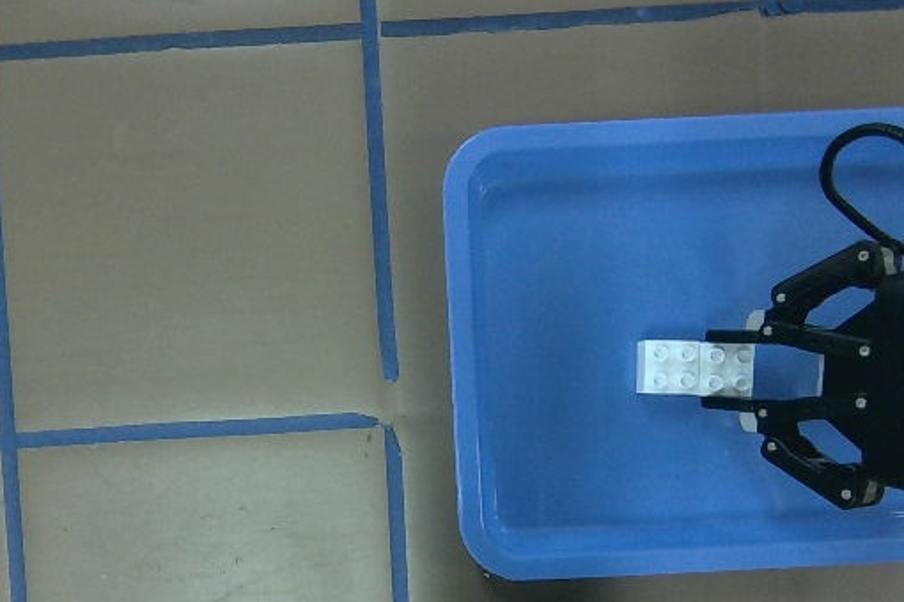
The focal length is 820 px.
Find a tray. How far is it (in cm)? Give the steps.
Location: (600, 236)
Edge pixels: (709, 116), (730, 569)
Apparent span = √((730 − 709)² + (569 − 116)²) = 453 px
Physical span ≈ 26.7 cm
Distance = focal length × physical span ÷ apparent span = 820 × 26.7 ÷ 453 = 48.3 cm
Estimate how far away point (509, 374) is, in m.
0.515
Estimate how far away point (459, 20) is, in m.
0.512
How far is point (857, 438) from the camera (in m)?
0.408
